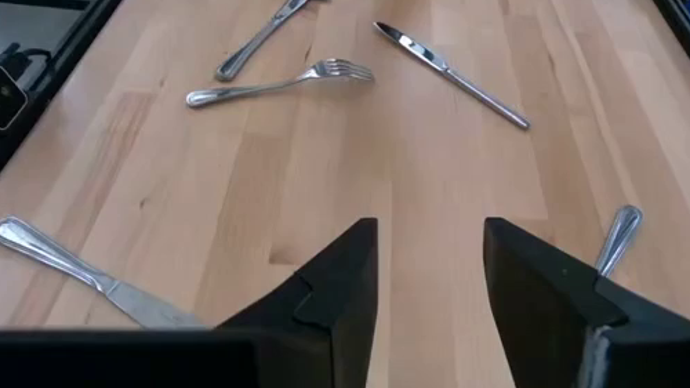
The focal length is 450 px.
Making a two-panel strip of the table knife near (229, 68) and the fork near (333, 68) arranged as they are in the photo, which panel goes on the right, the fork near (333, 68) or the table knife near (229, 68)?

The fork

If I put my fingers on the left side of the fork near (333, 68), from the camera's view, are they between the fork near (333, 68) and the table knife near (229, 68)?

Yes

